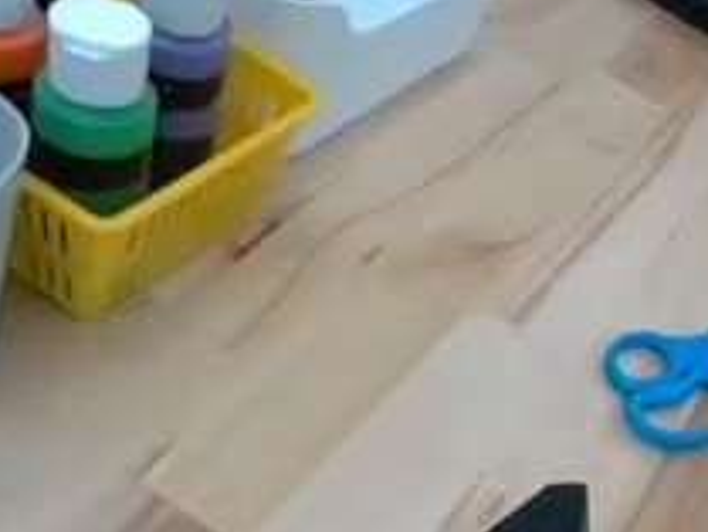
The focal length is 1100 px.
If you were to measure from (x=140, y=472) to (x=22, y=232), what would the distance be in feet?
0.277

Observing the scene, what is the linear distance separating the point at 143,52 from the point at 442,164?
0.186 m

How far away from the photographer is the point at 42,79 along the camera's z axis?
357mm

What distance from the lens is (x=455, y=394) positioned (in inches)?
15.97

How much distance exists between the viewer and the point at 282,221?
0.456 meters

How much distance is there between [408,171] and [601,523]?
7.51 inches

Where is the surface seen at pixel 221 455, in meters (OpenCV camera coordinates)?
(-0.040, 0.061, 0.368)

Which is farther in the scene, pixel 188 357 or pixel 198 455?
pixel 188 357

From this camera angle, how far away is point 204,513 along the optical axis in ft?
1.152

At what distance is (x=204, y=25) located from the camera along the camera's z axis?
0.390m

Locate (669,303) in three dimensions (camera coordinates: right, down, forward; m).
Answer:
(0.137, 0.016, 0.469)

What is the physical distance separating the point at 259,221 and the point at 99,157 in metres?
0.102

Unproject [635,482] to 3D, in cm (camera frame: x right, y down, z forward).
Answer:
(10.2, 7.9, 39.0)

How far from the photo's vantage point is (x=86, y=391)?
14.86 inches

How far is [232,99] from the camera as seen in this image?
0.441 meters

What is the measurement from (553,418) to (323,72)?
0.163 metres

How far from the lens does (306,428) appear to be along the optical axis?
1.251ft

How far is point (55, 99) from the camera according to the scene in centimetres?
35.3

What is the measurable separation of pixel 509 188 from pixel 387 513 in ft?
0.634

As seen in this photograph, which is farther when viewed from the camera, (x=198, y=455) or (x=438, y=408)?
(x=438, y=408)
